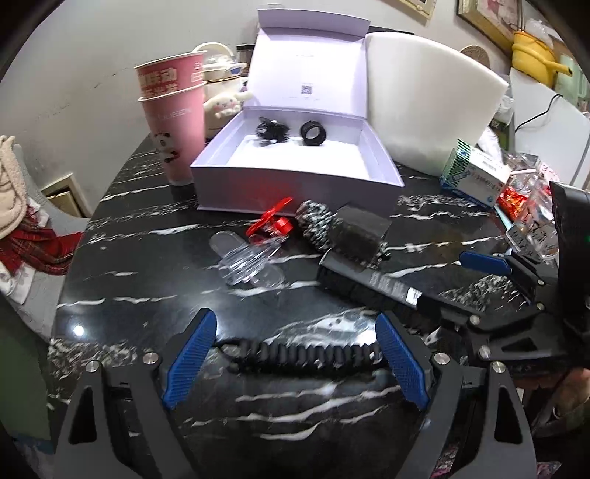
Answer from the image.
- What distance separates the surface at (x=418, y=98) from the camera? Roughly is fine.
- Approximately 11 inches.
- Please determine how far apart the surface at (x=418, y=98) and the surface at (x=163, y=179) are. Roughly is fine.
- Around 17 inches, point to point.
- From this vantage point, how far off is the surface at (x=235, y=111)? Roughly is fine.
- I'd say 13 inches.
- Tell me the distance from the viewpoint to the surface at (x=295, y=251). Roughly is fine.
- Approximately 9 inches.
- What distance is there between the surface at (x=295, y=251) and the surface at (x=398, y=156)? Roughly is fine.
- Looks like 11 inches.
